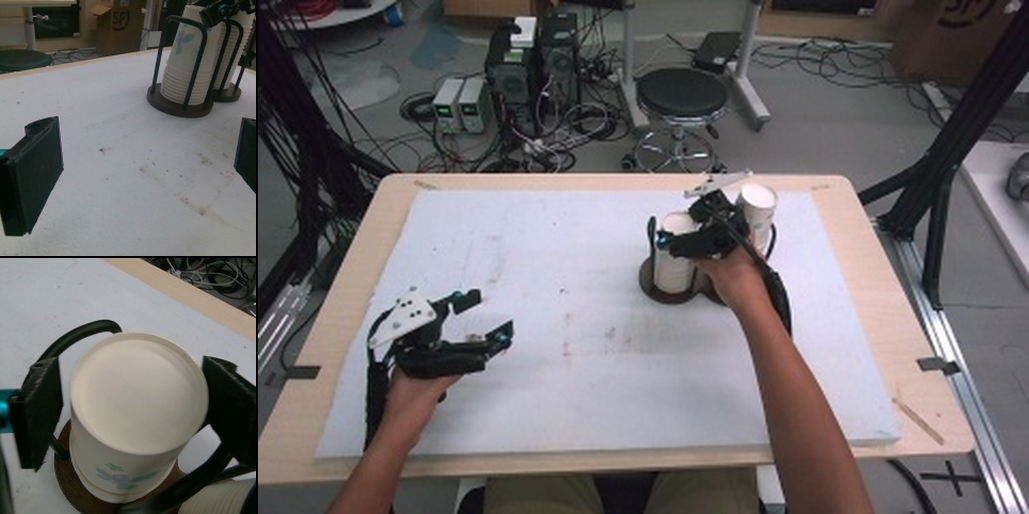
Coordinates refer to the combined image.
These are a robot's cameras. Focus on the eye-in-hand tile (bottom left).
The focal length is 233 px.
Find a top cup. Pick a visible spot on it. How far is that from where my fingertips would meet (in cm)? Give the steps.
Where the fingertips would meet: pixel (130, 399), depth ≈ 11.2 cm
Top cup: pixel (137, 413), depth ≈ 8.6 cm
Forward = object depth − fingertip depth = 8.6 − 11.2 = -2.6 cm
Right of the fingertips ≈ 0.1 cm
Down from the fingertips ≈ 0.4 cm
Distance = √(forward² + right² + down²) = √((-2.6)² + 0.1² + 0.4²) = 2.6 cm
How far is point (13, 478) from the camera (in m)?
0.197
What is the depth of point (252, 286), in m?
1.401
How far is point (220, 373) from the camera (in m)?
0.092
